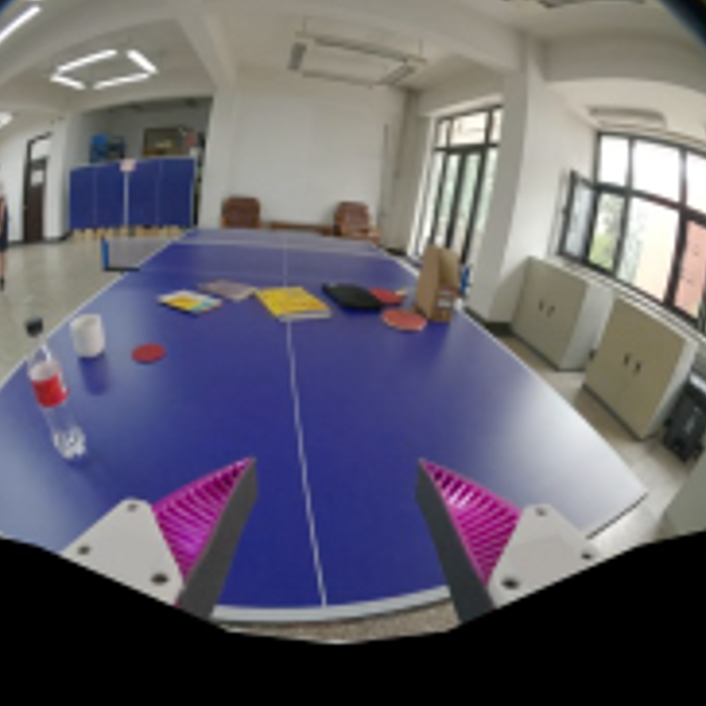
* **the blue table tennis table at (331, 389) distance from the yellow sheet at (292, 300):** 0.55 m
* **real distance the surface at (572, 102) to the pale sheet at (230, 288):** 4.22 m
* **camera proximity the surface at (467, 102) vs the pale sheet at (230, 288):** the pale sheet at (230, 288)
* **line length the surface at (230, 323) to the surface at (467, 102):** 5.21 m
